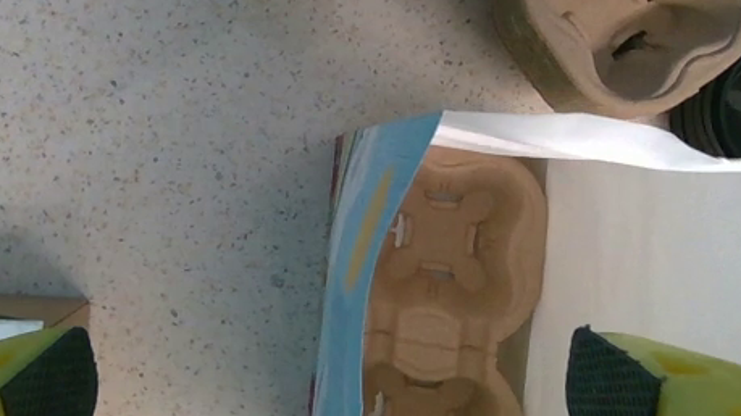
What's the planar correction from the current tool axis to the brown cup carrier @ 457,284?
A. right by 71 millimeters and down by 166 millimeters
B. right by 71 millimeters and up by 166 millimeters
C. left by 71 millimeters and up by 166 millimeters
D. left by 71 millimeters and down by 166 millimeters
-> A
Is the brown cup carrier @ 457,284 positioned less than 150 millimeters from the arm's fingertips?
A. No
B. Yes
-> A
